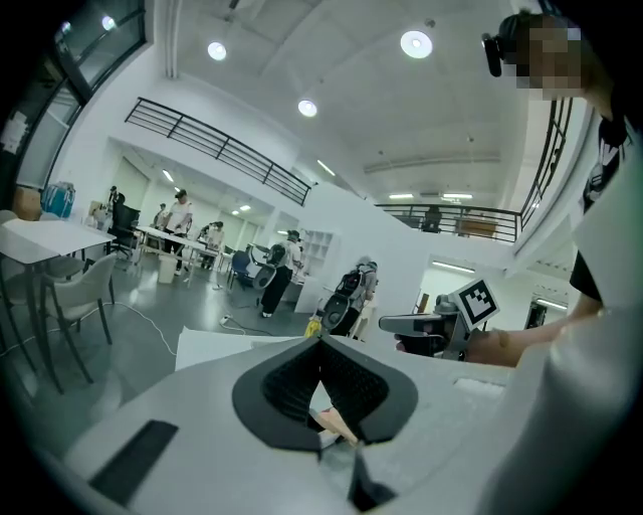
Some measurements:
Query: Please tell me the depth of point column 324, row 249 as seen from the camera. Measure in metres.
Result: 3.51
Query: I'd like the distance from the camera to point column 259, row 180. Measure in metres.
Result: 4.09
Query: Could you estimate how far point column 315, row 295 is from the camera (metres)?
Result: 3.26
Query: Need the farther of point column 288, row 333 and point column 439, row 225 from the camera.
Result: point column 439, row 225
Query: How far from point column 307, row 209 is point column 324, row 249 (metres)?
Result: 1.95
